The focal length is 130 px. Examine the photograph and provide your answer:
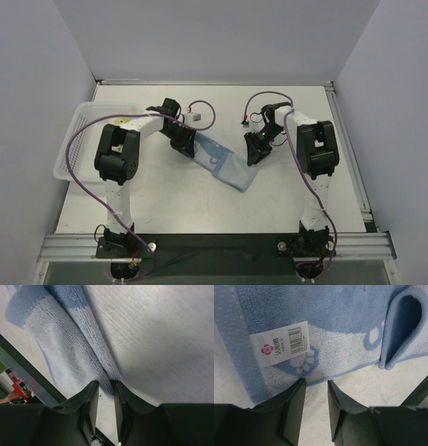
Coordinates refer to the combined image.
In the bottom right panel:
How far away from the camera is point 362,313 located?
0.143 meters

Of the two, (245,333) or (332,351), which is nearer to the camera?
(245,333)

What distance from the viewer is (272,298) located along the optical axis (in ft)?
0.328

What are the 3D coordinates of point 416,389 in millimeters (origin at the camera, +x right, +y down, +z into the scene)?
(273, 63, 369)

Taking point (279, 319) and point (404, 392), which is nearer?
point (279, 319)

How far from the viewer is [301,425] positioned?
18.9 cm

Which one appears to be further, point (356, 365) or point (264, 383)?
point (356, 365)

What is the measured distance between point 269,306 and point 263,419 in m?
0.088

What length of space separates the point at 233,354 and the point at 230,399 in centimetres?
4.6

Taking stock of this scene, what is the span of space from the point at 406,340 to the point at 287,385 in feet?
0.556

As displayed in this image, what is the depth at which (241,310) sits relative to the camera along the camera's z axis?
0.312 ft

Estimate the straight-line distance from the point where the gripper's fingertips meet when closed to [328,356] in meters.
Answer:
0.032

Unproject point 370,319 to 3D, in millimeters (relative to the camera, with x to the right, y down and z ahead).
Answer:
(58, -55, 152)

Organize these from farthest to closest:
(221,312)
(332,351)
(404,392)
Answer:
(404,392) → (332,351) → (221,312)

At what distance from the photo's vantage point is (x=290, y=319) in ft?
0.372

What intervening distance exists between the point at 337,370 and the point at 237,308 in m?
0.120

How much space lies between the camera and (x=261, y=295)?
0.097m

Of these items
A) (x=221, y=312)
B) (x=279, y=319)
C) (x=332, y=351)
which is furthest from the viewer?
(x=332, y=351)

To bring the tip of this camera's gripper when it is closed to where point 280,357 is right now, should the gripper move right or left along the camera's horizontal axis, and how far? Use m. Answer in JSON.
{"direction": "left", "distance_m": 0.033}

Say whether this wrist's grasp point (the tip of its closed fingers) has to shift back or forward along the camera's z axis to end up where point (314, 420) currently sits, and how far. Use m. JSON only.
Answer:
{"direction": "forward", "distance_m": 0.048}

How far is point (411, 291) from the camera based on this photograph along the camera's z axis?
5.38 inches

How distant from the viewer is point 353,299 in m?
0.130

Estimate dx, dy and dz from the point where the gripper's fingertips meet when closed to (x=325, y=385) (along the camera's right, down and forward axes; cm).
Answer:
(1.1, 0.7, 2.6)

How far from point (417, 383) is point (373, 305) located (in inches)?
12.33

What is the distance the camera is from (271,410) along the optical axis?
2.48 inches

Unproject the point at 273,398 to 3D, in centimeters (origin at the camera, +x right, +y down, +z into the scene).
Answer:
(-3.2, 2.2, 8.9)

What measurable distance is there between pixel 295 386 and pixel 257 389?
0.131 feet
